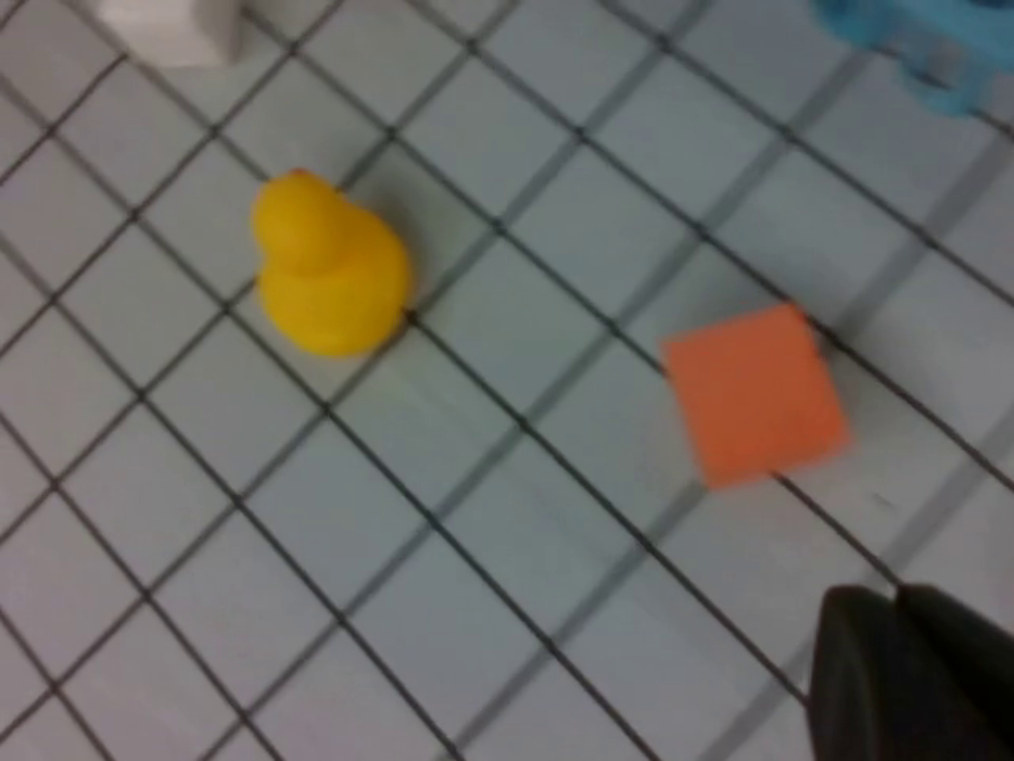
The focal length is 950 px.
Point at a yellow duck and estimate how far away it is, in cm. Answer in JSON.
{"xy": [336, 273], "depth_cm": 28.9}
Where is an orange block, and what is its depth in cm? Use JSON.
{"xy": [751, 379], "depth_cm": 25.4}
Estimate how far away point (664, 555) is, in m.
0.28
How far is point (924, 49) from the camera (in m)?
0.28
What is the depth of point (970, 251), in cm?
29.0
